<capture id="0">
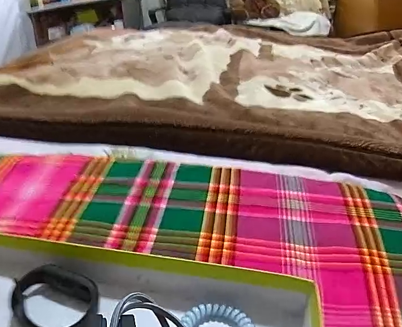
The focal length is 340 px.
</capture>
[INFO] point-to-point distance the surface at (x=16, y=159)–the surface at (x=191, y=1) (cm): 222.1
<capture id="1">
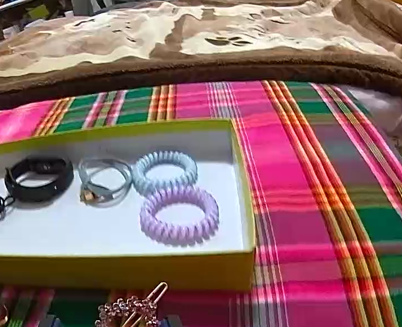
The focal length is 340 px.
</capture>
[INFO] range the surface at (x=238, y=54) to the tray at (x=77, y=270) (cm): 71.6
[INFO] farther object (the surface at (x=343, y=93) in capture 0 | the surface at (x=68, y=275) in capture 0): surface at (x=343, y=93) in capture 0
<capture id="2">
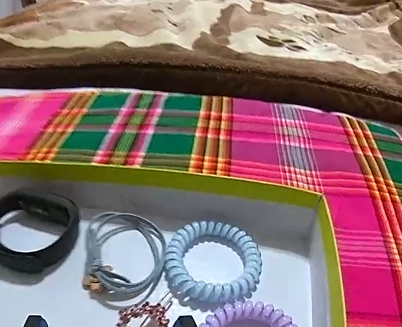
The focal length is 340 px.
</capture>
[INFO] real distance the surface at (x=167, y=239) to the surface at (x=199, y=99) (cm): 18.9
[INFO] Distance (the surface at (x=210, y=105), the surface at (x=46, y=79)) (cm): 30.2
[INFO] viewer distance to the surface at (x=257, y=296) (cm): 16.6
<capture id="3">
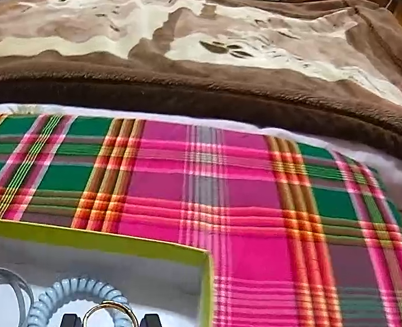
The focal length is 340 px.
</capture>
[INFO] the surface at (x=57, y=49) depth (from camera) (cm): 65.9
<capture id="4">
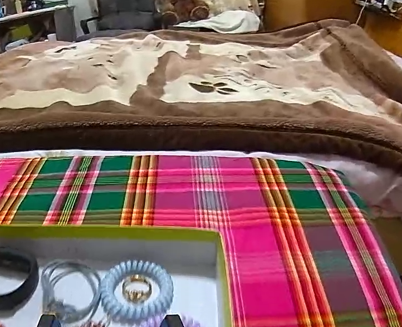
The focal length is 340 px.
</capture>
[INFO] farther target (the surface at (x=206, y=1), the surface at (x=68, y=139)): surface at (x=206, y=1)
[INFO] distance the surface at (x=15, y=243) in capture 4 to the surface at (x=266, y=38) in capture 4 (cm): 174.3
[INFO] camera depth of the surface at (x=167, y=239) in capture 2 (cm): 19.3
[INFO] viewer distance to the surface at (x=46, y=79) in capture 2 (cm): 49.5
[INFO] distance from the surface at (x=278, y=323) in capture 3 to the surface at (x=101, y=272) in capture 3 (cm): 10.0
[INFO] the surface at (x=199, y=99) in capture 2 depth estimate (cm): 34.7
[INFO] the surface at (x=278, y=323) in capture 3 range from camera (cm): 16.8
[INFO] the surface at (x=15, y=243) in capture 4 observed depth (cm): 24.6
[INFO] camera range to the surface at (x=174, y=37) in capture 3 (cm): 86.0
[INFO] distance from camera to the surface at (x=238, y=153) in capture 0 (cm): 48.6
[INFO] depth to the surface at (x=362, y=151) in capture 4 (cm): 53.7
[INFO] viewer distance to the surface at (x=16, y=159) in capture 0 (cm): 39.8
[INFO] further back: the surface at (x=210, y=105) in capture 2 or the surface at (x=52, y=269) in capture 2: surface at (x=210, y=105) in capture 2
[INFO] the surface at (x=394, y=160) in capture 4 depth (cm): 53.8
